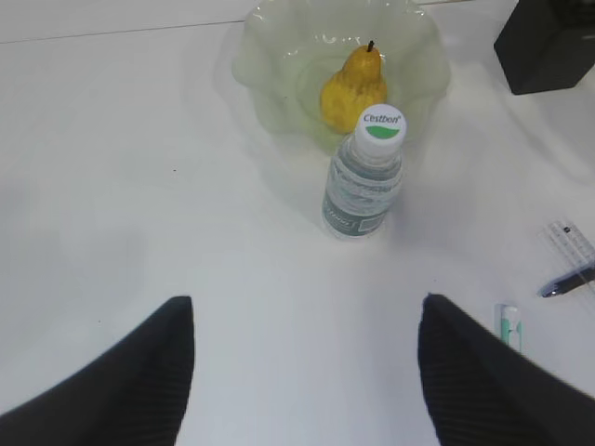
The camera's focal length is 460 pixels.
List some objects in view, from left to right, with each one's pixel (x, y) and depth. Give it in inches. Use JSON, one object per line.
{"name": "pale green bowl", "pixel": [289, 48], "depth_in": 20.9}
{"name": "yellow pear", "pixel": [360, 85], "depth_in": 17.4}
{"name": "clear plastic water bottle", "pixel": [365, 174], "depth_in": 13.1}
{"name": "black box", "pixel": [544, 45], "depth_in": 17.8}
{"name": "black marker", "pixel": [565, 284], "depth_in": 17.1}

